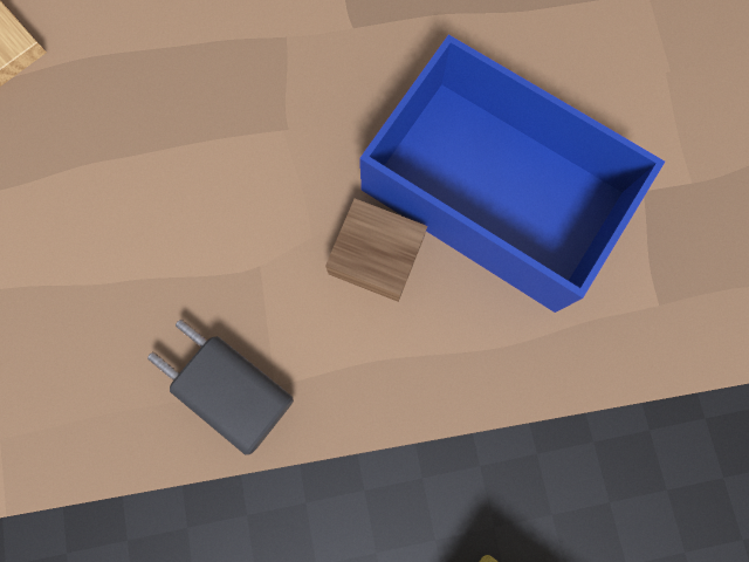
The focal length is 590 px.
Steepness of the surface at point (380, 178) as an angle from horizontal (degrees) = 89
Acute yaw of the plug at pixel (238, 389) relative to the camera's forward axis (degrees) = 53
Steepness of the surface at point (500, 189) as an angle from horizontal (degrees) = 0
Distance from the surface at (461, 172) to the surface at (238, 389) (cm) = 14.8
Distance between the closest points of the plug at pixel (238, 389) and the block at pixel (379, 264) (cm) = 5.5
